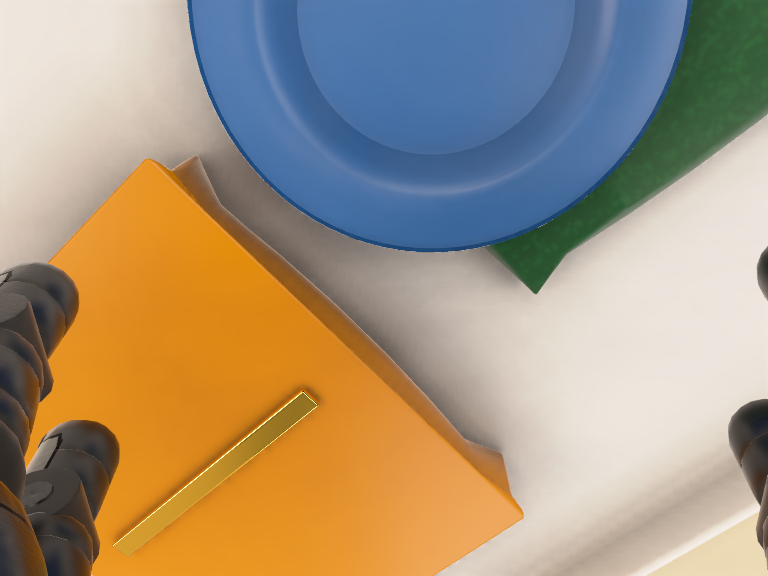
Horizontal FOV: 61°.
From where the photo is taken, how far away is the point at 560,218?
0.639ft

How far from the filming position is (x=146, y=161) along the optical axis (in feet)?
0.587

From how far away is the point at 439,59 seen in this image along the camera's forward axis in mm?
173

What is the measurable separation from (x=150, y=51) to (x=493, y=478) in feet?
0.582

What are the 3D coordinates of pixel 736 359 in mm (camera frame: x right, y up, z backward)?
(124, -25, -228)

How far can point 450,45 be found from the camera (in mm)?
172

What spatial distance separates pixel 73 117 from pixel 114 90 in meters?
0.016

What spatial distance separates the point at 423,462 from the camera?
0.216 m

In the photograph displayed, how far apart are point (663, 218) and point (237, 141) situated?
0.135 meters

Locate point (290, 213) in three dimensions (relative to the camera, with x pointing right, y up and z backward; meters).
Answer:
(-0.031, 0.024, -0.213)

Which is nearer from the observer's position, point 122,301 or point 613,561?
point 122,301

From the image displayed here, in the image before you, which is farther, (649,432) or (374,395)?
(649,432)

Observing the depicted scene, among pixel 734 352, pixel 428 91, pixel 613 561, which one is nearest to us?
pixel 428 91

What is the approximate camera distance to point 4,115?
0.203m

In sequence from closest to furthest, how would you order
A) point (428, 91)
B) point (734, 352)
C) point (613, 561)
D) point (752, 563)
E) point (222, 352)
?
point (428, 91), point (222, 352), point (734, 352), point (613, 561), point (752, 563)

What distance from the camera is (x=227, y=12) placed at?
16.3cm

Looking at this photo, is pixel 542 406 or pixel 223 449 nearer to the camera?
pixel 223 449

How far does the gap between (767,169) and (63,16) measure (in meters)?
0.217

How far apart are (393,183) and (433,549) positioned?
0.133 m

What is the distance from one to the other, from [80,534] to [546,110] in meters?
0.146

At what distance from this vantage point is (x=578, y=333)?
226 millimetres

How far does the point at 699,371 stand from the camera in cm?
23.1

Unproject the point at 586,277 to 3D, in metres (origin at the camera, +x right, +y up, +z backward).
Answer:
(0.068, 0.004, -0.218)
